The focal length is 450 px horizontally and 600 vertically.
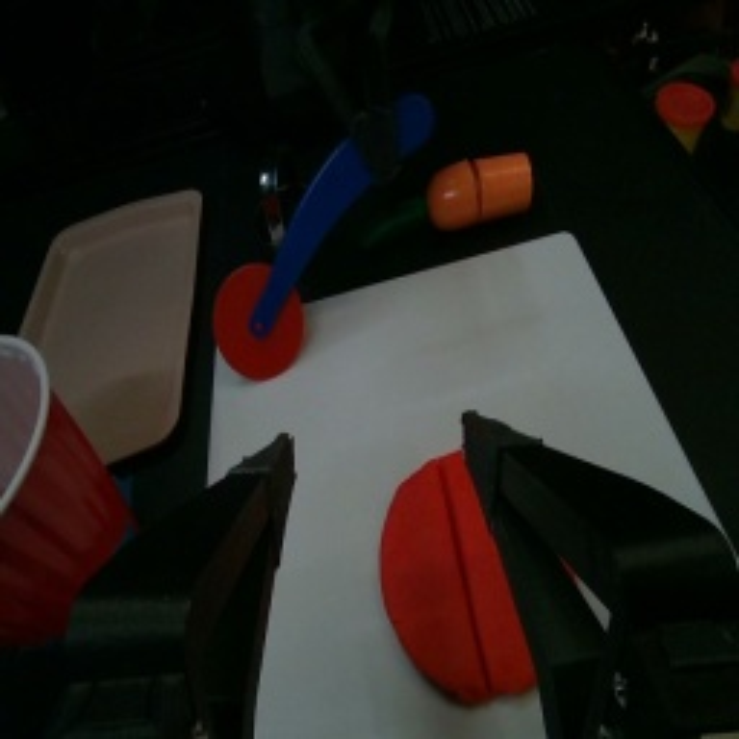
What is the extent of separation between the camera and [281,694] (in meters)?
0.228

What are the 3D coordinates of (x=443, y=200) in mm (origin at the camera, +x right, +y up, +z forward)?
(55, 99, 346)

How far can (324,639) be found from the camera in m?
0.237

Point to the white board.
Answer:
(492, 318)

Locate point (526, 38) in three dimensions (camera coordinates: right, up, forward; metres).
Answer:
(0.167, 0.269, 0.481)

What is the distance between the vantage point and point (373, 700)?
0.220 meters

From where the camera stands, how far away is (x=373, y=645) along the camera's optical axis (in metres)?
0.232

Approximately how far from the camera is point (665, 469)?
0.252 m

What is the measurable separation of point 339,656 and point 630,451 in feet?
0.605

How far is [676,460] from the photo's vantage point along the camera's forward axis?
0.833 feet

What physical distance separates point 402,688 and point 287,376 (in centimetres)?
16.9

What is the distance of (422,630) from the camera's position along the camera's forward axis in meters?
0.220

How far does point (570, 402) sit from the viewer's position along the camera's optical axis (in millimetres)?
279

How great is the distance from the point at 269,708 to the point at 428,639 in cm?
8.4

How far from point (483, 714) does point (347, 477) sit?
0.392 ft
